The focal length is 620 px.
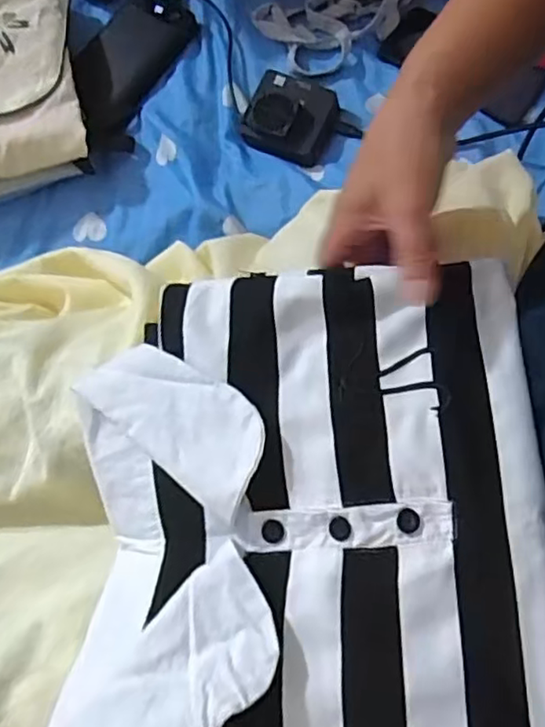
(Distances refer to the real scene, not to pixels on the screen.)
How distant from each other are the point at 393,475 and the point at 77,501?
0.234 m

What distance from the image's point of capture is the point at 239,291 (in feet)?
1.268

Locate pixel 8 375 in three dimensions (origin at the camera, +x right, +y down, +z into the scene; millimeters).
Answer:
(-176, 0, 462)

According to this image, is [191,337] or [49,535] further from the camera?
[49,535]

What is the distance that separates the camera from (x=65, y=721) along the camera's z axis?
0.342m

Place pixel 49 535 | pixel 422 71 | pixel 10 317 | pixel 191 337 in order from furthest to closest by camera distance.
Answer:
pixel 10 317 → pixel 49 535 → pixel 191 337 → pixel 422 71

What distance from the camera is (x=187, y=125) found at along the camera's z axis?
0.586 meters

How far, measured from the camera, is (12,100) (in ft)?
1.751

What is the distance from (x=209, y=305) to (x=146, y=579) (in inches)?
6.03

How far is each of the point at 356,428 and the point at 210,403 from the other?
84 mm

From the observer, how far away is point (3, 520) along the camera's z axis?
1.616 ft

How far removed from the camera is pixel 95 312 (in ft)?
1.684

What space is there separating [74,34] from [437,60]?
0.464m

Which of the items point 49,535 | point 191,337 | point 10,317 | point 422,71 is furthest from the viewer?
point 10,317

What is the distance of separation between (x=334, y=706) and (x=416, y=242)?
23.4 centimetres

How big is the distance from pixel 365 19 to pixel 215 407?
0.460m

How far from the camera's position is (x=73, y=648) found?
38.9cm

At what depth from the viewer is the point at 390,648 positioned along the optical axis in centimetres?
35.4

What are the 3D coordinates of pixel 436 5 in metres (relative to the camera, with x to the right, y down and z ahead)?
(0.174, -0.383, 0.577)

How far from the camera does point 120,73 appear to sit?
0.586 metres

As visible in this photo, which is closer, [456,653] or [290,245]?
[456,653]

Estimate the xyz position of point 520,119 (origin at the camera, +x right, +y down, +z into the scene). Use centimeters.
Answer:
(25.2, -24.9, 56.1)

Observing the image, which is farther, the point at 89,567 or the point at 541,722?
the point at 89,567
